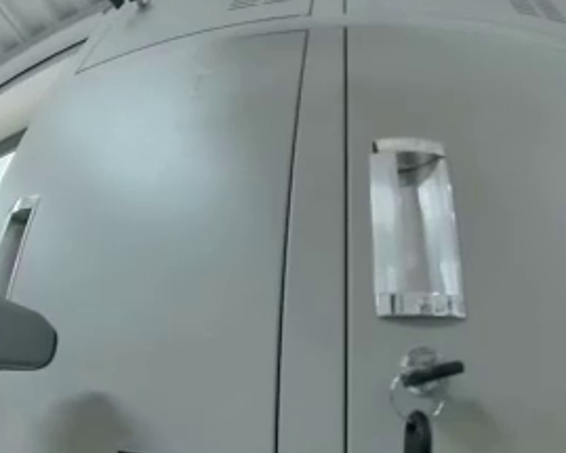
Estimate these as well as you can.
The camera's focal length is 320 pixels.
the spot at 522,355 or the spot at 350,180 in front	spot at 522,355
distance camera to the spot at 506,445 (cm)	9.3
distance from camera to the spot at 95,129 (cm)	26.7
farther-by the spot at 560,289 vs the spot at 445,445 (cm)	2.4
